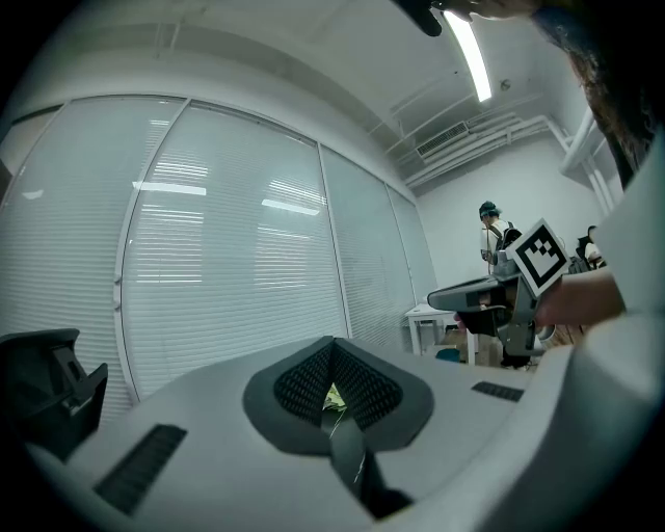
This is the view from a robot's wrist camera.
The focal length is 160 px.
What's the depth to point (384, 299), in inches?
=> 48.9in
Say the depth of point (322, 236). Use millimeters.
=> 970mm
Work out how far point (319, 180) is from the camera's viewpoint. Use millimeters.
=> 1082mm
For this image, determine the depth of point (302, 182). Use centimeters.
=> 97.0cm
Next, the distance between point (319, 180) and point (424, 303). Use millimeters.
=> 1605mm
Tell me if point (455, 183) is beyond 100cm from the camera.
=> yep
